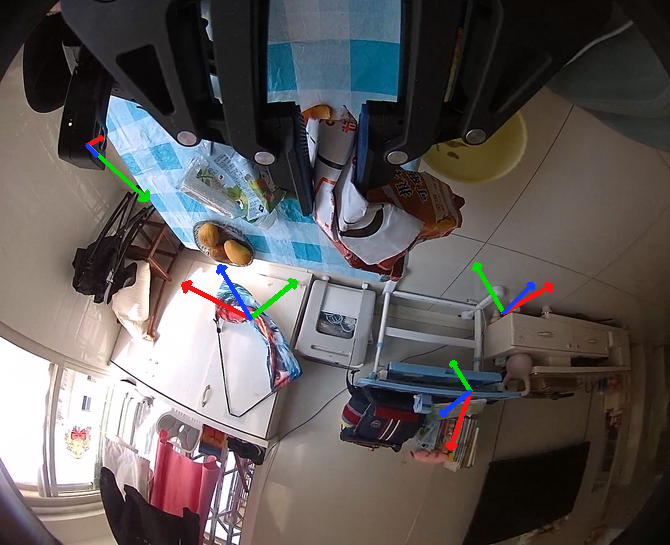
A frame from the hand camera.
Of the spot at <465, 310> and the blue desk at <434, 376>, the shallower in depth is the blue desk at <434, 376>.
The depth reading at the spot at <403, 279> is 1337mm.
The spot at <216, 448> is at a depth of 1298mm.
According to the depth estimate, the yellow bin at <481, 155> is 452mm from the camera.
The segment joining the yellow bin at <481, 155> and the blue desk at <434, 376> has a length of 889mm.
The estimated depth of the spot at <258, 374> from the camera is 1191mm.
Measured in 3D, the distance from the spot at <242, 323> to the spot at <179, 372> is 483mm.
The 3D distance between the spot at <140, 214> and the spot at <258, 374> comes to 1097mm.
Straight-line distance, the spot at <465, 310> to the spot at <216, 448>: 1875mm.
